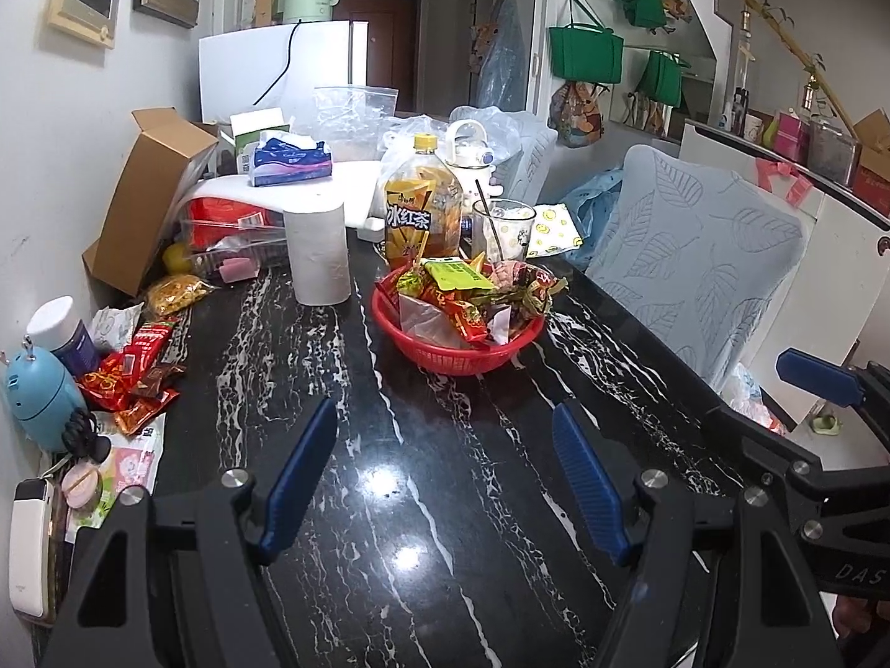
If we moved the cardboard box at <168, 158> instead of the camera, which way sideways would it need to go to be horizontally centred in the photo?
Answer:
right
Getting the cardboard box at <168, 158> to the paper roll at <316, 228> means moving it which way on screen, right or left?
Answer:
right
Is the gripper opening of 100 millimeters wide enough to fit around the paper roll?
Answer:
yes
